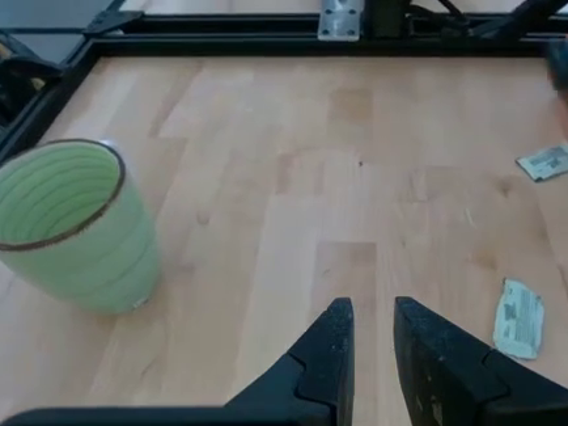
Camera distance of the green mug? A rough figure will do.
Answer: about 11 inches
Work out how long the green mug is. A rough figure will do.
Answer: about 4 inches
